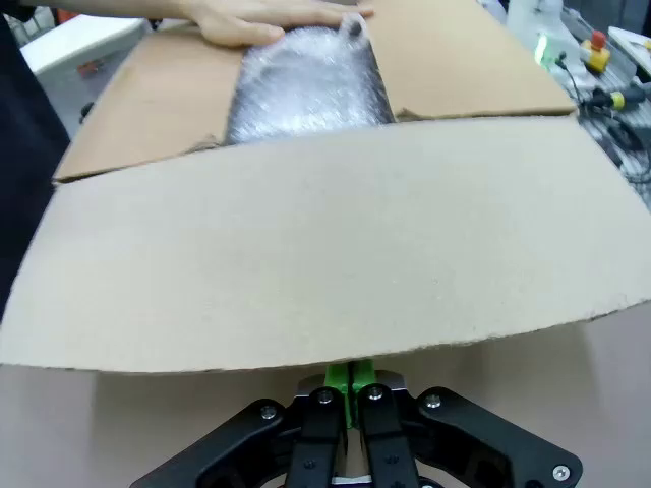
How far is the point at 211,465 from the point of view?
7.9cm

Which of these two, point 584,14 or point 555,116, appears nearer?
point 555,116

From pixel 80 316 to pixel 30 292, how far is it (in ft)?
0.15

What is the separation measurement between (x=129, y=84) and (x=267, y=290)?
24.5cm

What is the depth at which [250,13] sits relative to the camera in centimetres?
27.7

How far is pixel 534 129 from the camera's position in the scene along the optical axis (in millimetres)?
174

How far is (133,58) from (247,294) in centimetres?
30.6

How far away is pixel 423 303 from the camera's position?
0.12 meters

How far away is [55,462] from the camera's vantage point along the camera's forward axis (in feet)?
0.62

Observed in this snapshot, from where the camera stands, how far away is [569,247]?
123mm

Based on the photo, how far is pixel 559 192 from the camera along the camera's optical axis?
140 mm

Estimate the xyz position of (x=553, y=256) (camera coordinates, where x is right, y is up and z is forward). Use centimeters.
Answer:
(8.8, -0.3, 12.2)

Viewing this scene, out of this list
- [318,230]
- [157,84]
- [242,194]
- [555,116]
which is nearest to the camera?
[318,230]

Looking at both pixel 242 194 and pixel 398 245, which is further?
pixel 242 194

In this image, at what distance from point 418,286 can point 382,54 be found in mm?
189

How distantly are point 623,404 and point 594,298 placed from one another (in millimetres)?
150

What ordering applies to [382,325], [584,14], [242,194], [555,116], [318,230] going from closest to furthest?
1. [382,325]
2. [318,230]
3. [242,194]
4. [555,116]
5. [584,14]

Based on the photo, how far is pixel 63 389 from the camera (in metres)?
0.22

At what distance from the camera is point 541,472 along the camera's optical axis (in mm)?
64

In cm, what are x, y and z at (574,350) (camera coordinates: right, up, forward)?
(17.1, -6.9, 20.4)

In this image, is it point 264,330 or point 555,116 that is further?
point 555,116

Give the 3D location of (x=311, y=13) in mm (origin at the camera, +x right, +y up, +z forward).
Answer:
(-11, 206, 277)

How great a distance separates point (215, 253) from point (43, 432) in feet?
0.78
